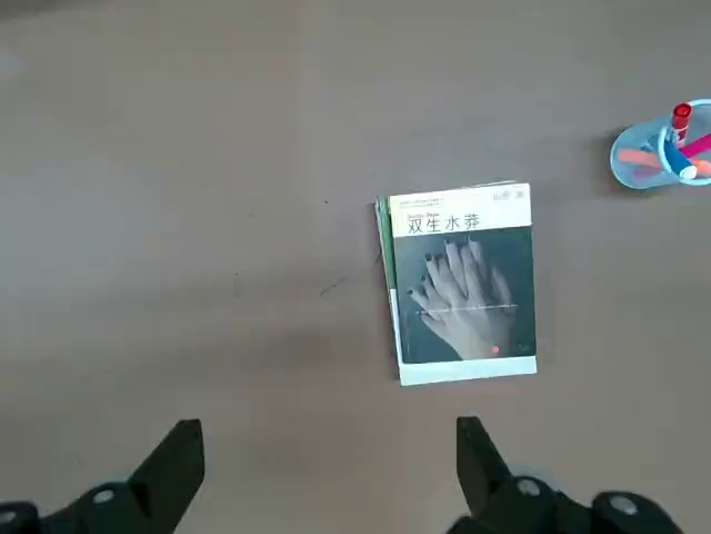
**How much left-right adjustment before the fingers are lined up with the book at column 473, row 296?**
Around 15.0 centimeters to the right.

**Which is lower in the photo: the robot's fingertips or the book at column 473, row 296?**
The robot's fingertips are lower in the photo.

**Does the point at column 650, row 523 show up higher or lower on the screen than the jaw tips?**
In the picture, the point at column 650, row 523 appears lower than the jaw tips.

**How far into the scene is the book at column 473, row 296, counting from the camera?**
Its depth is about 52.6 centimeters.

